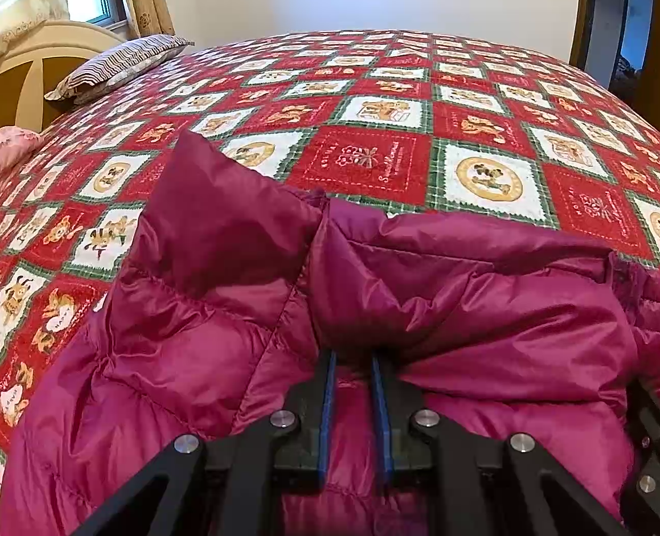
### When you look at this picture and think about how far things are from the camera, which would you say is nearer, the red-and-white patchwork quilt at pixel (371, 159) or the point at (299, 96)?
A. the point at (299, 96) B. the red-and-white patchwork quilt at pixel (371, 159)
B.

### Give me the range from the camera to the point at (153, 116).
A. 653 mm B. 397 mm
B.

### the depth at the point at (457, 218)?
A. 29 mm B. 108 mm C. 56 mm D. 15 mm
B.

